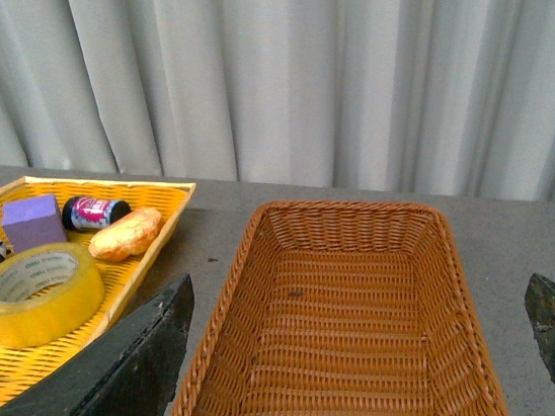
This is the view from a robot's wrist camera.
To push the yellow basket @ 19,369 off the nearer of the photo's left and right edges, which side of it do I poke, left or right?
right
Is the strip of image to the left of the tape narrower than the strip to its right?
yes
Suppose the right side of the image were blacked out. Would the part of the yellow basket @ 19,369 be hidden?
no
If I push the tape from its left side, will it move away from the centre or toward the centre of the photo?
toward the centre
